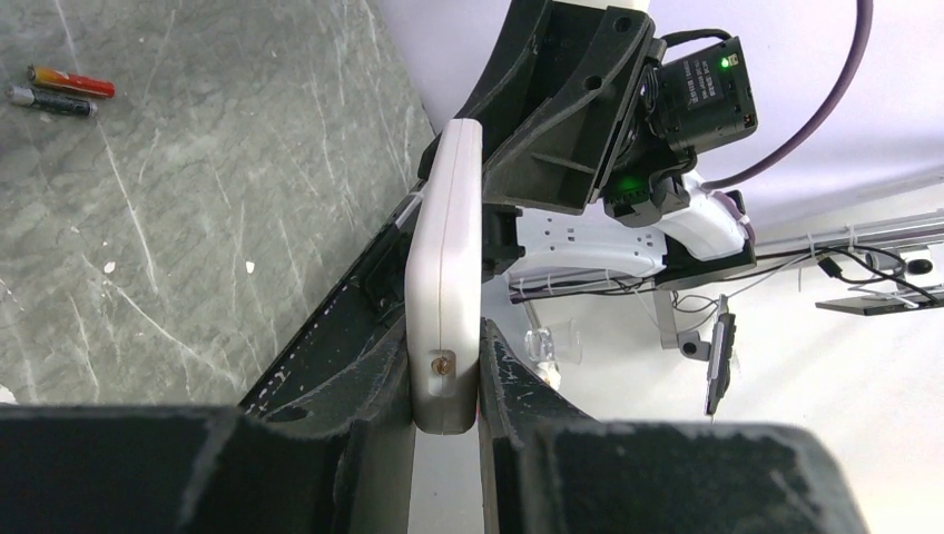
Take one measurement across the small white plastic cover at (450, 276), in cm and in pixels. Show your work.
Real span ≈ 1.6 cm
Edge pixels: (405, 275), (480, 277)
Span in pixels = √((480 - 405)² + (277 - 275)²) = 75 px
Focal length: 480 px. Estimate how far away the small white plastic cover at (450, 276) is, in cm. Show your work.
Depth = focal length · real span / span in pixels = 480 · 1.6 / 75 = 10.2 cm
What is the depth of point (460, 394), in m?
0.086
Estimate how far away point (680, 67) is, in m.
0.293
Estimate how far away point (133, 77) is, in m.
0.336
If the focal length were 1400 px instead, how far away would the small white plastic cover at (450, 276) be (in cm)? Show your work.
Depth = focal length · real span / span in pixels = 1400 · 1.6 / 75 = 29.9 cm
